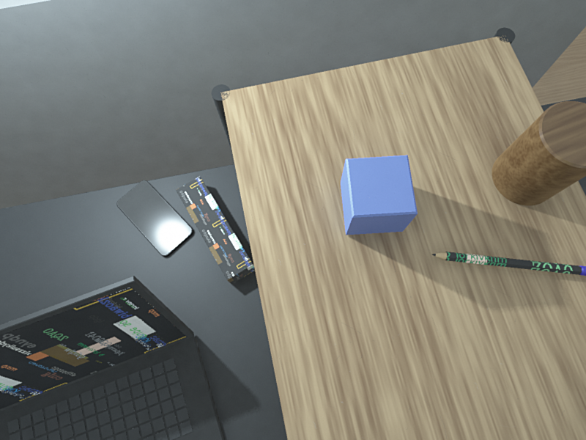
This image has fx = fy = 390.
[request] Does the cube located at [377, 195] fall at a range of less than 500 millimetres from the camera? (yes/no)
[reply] Yes.
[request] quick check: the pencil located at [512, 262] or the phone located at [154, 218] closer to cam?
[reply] pencil
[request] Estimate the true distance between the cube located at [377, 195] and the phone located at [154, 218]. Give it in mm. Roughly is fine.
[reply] 507
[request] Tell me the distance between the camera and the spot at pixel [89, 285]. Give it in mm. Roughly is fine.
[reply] 673
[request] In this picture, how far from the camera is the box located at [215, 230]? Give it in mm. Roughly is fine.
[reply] 654
